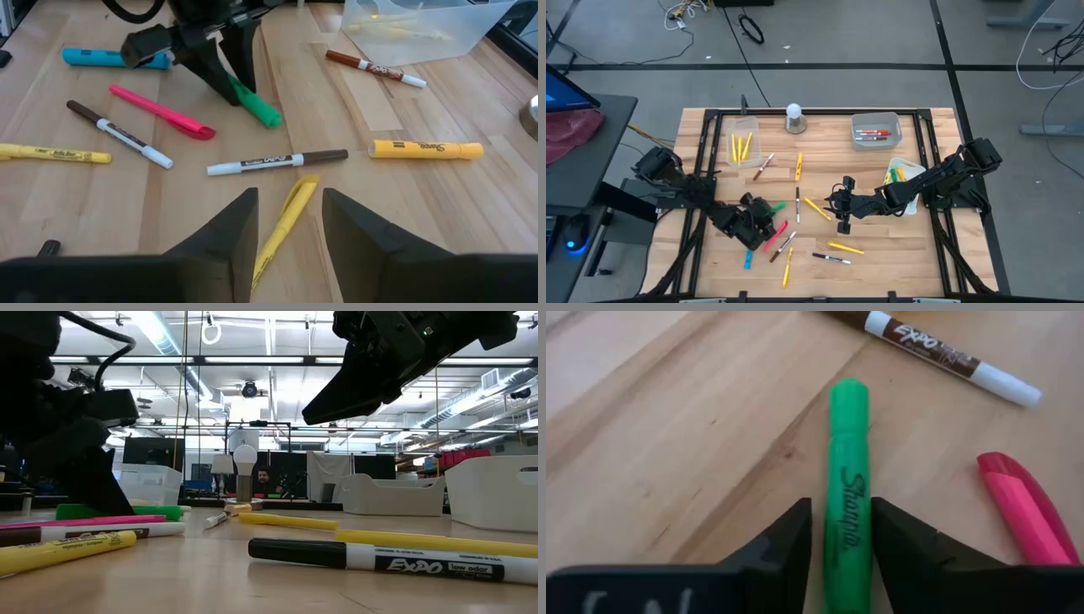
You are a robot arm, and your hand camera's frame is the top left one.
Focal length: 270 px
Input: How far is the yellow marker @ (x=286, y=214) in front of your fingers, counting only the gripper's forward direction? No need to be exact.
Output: About 10 cm
